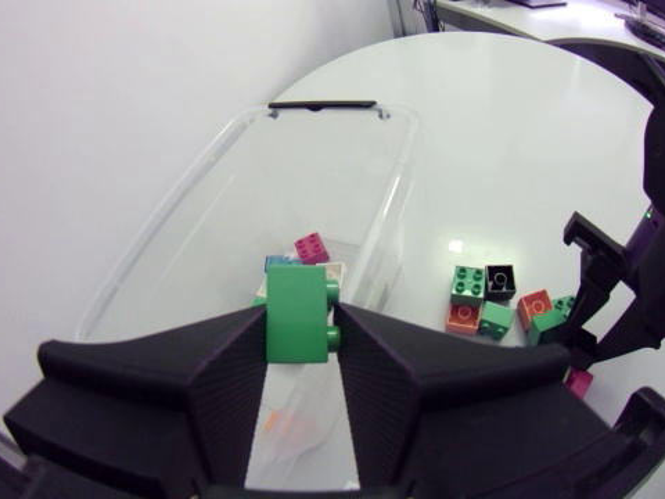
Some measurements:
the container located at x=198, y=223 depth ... 0.27 m
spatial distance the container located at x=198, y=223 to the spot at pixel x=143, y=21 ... 0.40 m
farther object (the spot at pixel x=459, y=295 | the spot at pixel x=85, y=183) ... the spot at pixel x=85, y=183
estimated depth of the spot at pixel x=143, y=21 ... 0.34 m
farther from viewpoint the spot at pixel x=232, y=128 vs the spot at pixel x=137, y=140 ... the spot at pixel x=137, y=140
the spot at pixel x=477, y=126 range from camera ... 0.45 m
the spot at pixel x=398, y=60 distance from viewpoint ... 0.64 m
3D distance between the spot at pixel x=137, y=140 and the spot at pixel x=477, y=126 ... 0.56 m
